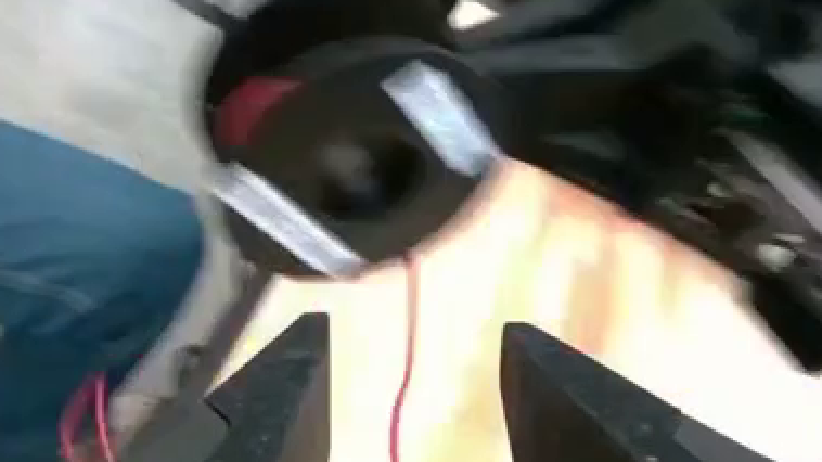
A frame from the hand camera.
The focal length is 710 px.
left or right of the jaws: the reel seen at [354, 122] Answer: left
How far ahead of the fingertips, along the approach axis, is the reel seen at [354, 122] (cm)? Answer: 5.0 cm
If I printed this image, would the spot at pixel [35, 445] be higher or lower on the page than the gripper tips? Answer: lower
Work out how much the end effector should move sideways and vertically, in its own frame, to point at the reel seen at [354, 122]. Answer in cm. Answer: left: 1.1 cm, then up: 2.4 cm
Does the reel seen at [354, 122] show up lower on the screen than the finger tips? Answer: no
